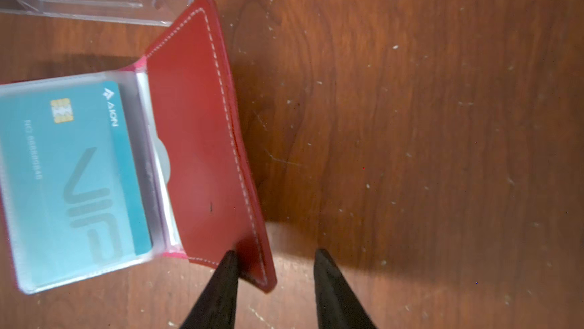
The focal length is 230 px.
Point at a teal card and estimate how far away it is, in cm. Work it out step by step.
Pixel: (75, 217)
Opposite edges: (51, 89), (87, 276)
Size in the image = sqrt((87 - 51)^2 + (276 - 89)^2) = 190 px
Actual size: about 8.6 cm
Distance = focal length * actual size / size in the image = 230 * 8.6 / 190 = 10.4 cm
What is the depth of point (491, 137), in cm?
10.2
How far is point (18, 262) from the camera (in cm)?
10.3
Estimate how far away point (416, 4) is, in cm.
10.5
